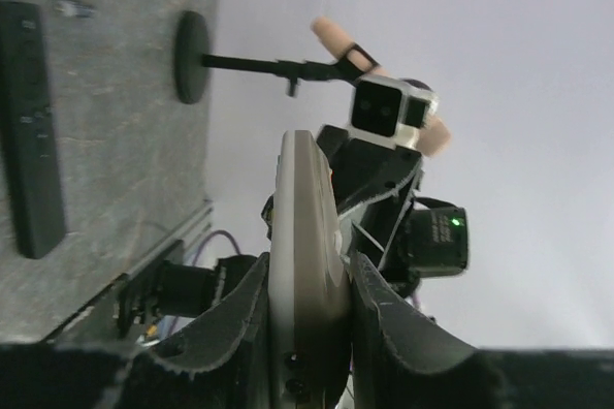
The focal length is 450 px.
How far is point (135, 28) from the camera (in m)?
0.408
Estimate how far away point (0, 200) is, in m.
0.254
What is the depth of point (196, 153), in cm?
68.5
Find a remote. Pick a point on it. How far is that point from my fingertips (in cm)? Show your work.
Where the fingertips would meet: at (313, 263), depth ≈ 14.9 cm
Remote: at (11, 23), depth ≈ 22.9 cm
Forward = object depth - fingertip depth = 22.9 - 14.9 = 8.0 cm
Right of the fingertips ≈ -15.8 cm
Down from the fingertips ≈ -11.4 cm
Distance = √(forward² + right² + down²) = √(8.0² + (-15.8)² + (-11.4)²) = 21.1 cm
